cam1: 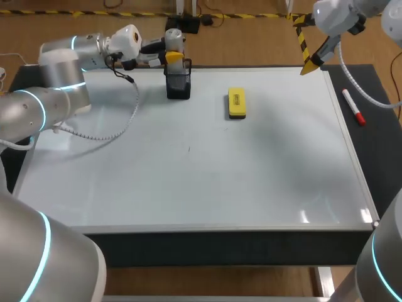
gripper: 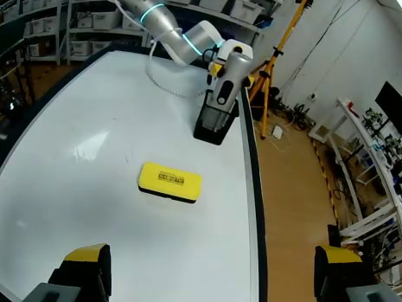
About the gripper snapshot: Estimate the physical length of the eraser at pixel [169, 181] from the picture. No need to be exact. 0.11 metres
